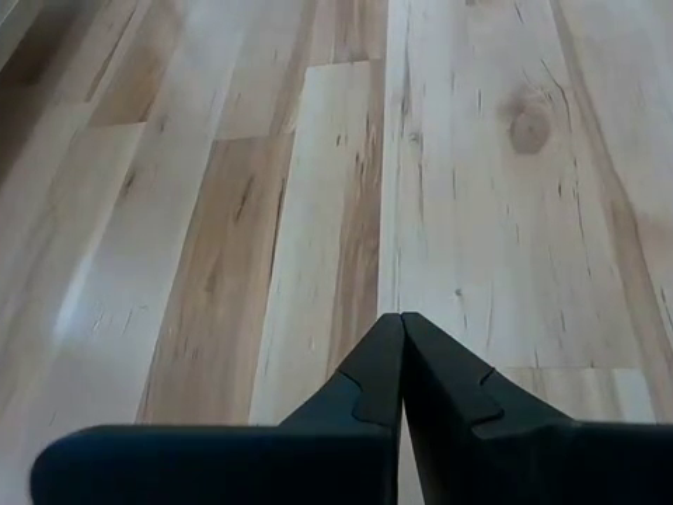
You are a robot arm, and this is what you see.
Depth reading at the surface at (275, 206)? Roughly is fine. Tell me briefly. About 0.21 m.
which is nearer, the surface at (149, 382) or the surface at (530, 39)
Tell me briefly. Pretty sure it's the surface at (149, 382).
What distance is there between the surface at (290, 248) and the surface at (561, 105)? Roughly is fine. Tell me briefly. It comes to 0.14 m.
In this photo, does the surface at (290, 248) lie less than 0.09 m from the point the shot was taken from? Nope.
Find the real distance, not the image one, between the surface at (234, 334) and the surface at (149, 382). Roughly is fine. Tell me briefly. 0.04 m
